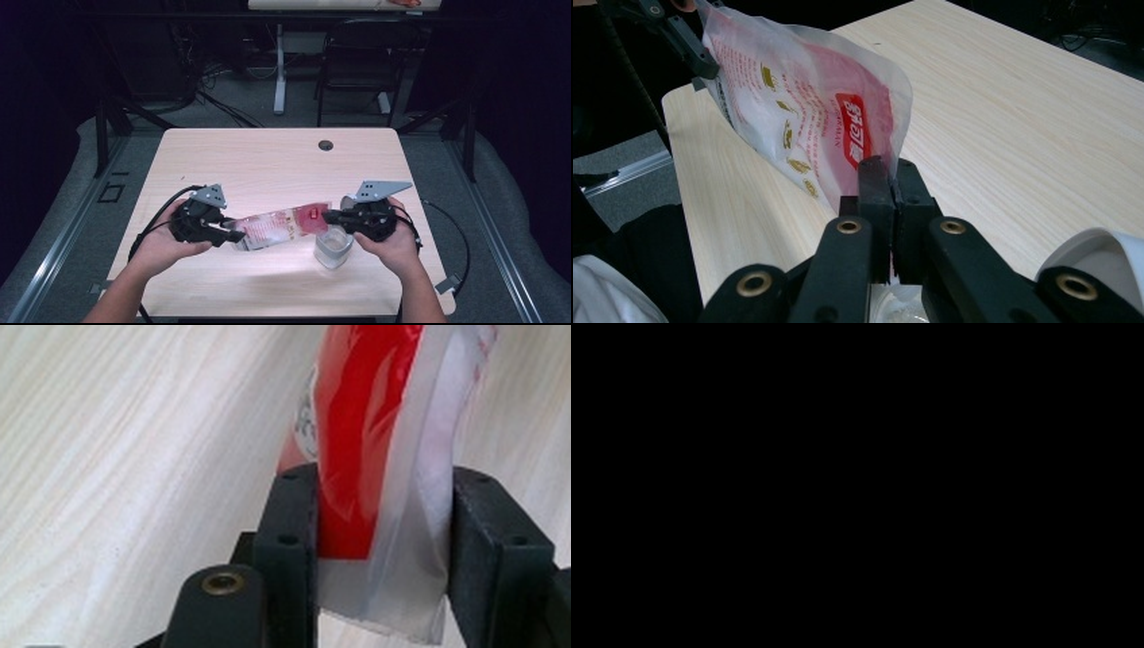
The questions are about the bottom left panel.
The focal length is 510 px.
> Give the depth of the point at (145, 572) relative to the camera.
~271 mm
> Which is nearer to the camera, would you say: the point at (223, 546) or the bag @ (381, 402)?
The bag @ (381, 402)
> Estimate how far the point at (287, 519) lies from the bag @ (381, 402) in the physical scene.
~31 mm
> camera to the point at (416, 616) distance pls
~103 mm
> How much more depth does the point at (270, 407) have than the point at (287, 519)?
~213 mm
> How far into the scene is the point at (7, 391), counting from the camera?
~311 mm
